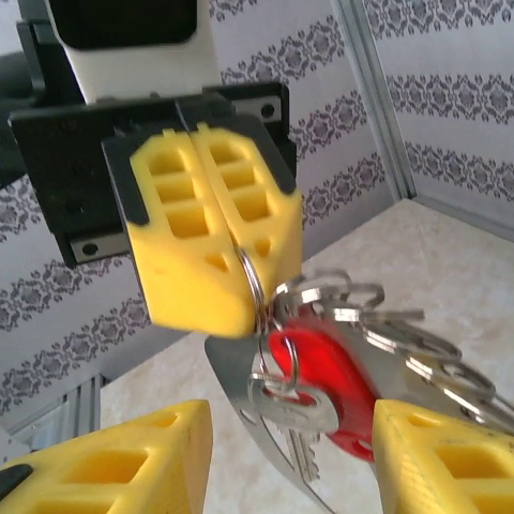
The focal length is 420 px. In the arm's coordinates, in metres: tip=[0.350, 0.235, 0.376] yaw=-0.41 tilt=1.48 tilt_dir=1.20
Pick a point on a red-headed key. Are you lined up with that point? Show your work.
Red-headed key: pixel (317, 376)
Going straight down, the gripper lands: below the picture
Gap right in the picture ≈ 0.006 m
Gap up in the picture ≈ 0.014 m
Picture right, in the arm's axes = (cos(yaw), sin(yaw)) = (cos(-0.41), sin(-0.41)) = (0.917, -0.399)
Picture up, in the arm's axes = (-sin(yaw), cos(yaw)) = (0.399, 0.917)
Move = gap right × picture right + gap up × picture up = 0.006 × (0.917, -0.399) + 0.014 × (0.399, 0.917) = (0.011, 0.010) m
New position = tip + move = (0.350, 0.235) + (0.011, 0.010) = (0.361, 0.245) m
Distance to move = √(0.011² + 0.010²) = 0.015 m
Lined up (within 0.02 m)? 0.015 < 0.02, so yes
